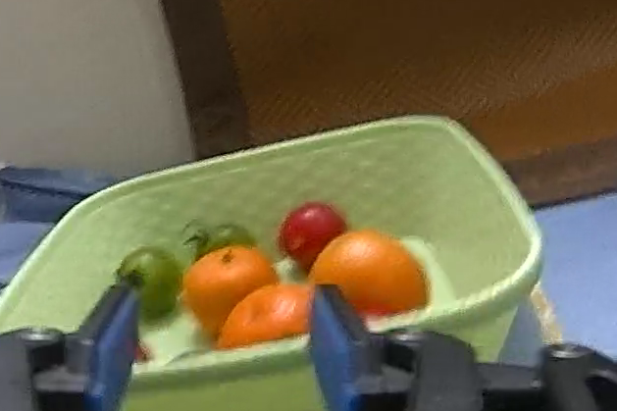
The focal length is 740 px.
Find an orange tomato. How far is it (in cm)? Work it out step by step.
Position in the image: (217, 281)
Opposite edges: (190, 312), (259, 251)
Apparent span = √((259 - 190)² + (312 - 251)²) = 92 px
Actual span ≈ 3.5 cm
Depth = focal length · actual span / apparent span = 740 · 3.5 / 92 = 28.2 cm
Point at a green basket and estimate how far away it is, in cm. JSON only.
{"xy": [200, 409], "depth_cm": 18.4}
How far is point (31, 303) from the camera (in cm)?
25.9
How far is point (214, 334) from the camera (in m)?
0.275
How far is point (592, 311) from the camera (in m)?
0.228
